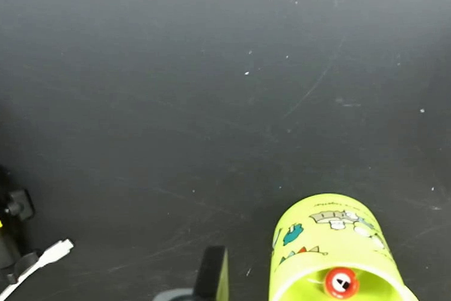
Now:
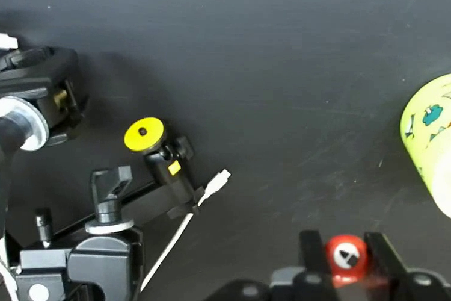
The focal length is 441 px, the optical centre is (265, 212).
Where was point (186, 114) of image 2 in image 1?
[31, 167]
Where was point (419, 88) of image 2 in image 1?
[297, 200]
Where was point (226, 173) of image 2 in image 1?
[68, 244]
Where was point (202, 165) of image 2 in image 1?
[41, 228]
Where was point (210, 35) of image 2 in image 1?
[67, 88]
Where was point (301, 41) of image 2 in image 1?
[170, 119]
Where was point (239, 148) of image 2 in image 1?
[89, 219]
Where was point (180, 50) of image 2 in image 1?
[31, 95]
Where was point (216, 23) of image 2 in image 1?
[75, 76]
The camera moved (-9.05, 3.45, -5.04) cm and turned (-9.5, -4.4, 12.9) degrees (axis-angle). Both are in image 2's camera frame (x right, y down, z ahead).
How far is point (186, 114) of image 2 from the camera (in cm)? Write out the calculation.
In image 1: (31, 167)
Lens distortion: small
Without the rotation = (31, 167) rotated by (9.5, 4.4, -12.9) degrees = (56, 145)
Disparity in x = 56 - 186 = -130 px
Pixels from centre = 56 - 265 = -209 px
Depth = (focal length * move right - pixels from centre * move ahead) / disparity = (441 * (-9.05) - (-209) * (-5.04)) / (-130) = (-3991.05 - 1053.36) / (-130) = -5044.41 / (-130) = 38.8 cm
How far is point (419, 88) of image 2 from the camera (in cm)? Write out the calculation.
In image 1: (297, 200)
Lens distortion: small
Without the rotation = (297, 200) rotated by (9.5, 4.4, -12.9) degrees = (320, 115)
Disparity in x = 320 - 419 = -99 px
Pixels from centre = 320 - 265 = 55 px
Depth = (focal length * move right - pixels from centre * move ahead) / disparity = (441 * (-9.05) - 55 * (-5.04)) / (-99) = (-3991.05 - (-277.2)) / (-99) = -3713.85 / (-99) = 37.5 cm
